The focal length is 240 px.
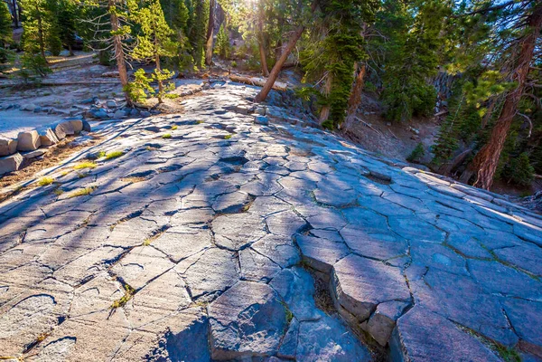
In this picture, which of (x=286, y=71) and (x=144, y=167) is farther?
(x=286, y=71)

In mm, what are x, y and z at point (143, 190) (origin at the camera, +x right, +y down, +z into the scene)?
(-1749, 130, 3266)

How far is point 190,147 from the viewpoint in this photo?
500 centimetres

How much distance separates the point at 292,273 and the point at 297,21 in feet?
34.8

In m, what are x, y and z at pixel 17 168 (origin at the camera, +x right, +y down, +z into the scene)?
(-5.19, -0.25, 4.89)

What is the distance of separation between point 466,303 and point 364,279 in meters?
0.69

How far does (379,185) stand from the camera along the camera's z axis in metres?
3.73

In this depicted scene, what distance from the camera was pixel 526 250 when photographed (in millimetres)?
2420

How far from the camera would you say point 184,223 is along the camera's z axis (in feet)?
8.34

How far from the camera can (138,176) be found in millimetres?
3740

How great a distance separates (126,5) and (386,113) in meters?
19.1

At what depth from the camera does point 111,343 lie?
1417mm

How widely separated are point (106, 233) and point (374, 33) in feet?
56.0

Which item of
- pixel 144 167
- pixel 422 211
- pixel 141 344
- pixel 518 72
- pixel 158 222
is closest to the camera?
pixel 141 344

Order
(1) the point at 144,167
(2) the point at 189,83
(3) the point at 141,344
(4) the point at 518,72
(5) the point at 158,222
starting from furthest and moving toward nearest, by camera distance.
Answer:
(2) the point at 189,83
(4) the point at 518,72
(1) the point at 144,167
(5) the point at 158,222
(3) the point at 141,344

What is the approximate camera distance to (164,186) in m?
3.35

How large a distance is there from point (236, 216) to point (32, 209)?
8.54 ft

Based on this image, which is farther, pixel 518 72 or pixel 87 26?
pixel 87 26

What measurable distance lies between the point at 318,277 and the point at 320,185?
1.68 meters

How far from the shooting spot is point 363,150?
22.8 ft

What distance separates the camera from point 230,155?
14.7 feet

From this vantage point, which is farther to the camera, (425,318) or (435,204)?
(435,204)

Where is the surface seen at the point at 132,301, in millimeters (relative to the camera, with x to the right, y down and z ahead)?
(-969, 842, 1667)
